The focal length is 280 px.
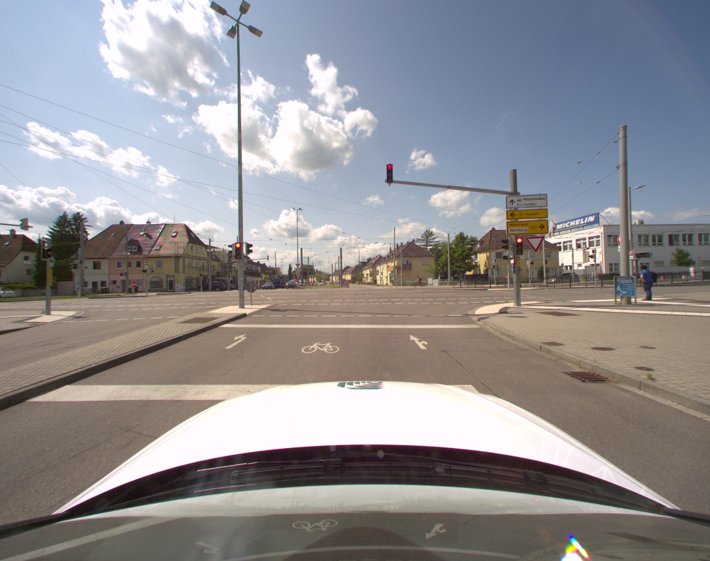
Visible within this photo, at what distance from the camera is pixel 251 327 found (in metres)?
8.42

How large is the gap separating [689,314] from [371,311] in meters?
10.3

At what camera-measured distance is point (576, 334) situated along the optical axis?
6.49m

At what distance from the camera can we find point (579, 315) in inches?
364

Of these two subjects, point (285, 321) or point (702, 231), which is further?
point (702, 231)

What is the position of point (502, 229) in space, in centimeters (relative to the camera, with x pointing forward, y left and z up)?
(1287, -687, 232)

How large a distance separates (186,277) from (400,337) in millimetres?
53295

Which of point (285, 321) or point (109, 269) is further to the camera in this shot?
point (109, 269)

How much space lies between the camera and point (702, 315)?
27.6 ft

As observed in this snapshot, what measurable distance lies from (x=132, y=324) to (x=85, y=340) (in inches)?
99.4

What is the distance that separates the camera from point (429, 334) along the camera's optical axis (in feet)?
24.7

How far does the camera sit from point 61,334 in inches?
325

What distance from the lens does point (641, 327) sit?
707 cm

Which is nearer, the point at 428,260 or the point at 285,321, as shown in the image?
the point at 285,321

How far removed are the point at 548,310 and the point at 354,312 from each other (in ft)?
25.1

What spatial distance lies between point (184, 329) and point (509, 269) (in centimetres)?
5158

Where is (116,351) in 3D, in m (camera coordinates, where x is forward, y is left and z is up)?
(5.35, 4.52, -1.33)

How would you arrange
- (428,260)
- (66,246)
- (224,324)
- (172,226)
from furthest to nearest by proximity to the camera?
(66,246) > (428,260) > (172,226) > (224,324)

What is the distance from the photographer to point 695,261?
4626 cm

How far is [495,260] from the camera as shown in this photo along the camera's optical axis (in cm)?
4374

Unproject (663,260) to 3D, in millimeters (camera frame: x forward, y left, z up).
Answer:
(50808, -56752, 3554)

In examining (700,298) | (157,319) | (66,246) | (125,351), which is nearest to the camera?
(125,351)

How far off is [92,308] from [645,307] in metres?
27.1
